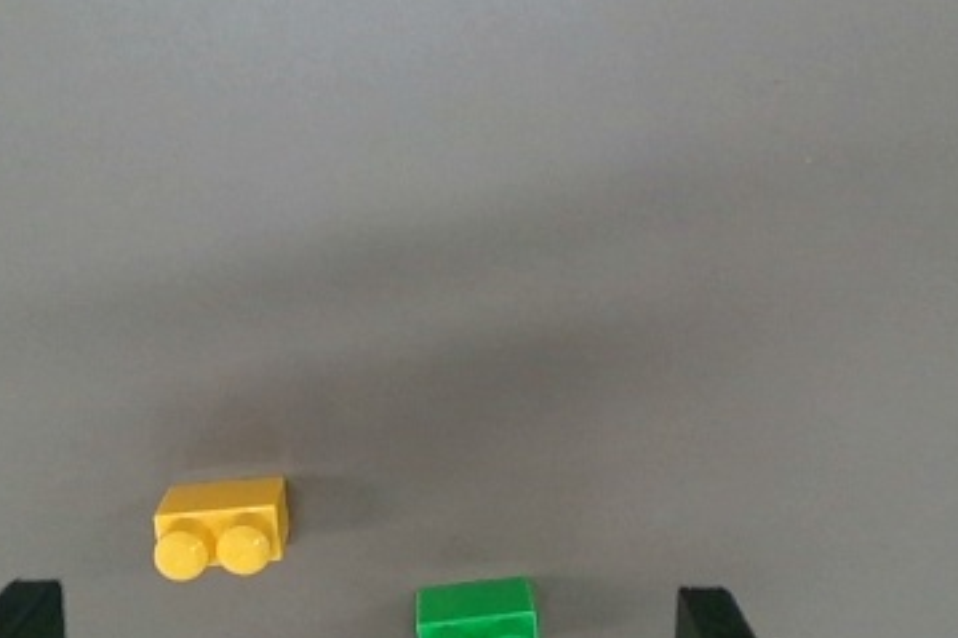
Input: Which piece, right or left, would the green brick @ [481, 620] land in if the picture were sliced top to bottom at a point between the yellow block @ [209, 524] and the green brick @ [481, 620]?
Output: right
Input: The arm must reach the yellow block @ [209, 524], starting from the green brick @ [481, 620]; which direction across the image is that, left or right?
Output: left
